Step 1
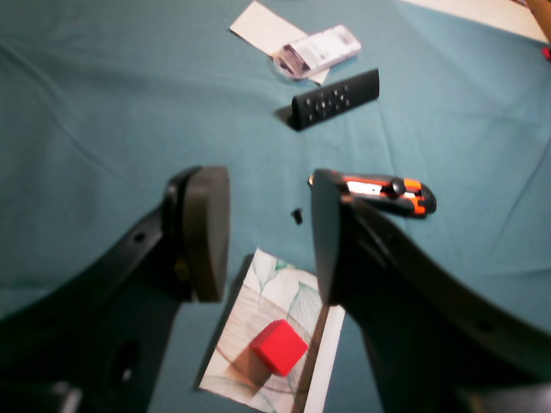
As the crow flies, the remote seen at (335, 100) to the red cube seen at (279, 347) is 29 centimetres.
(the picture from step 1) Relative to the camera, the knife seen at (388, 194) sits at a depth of 36 centimetres.
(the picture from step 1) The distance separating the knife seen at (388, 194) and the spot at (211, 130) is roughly 21 centimetres.
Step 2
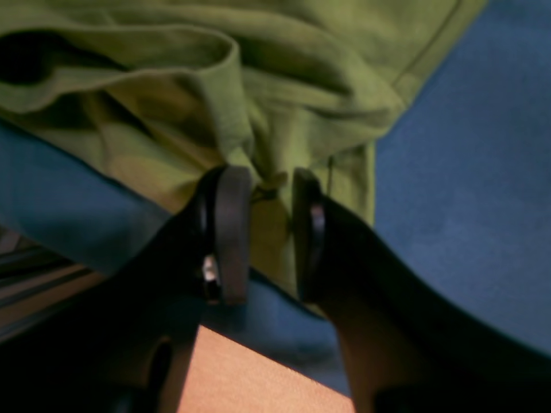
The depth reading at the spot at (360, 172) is 13 centimetres.
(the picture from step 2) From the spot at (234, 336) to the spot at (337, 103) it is 12 centimetres.
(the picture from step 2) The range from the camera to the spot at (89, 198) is 17 centimetres.
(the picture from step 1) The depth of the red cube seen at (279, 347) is 24 centimetres.
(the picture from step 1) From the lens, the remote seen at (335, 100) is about 39 centimetres away.
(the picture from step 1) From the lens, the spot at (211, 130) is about 33 centimetres away.
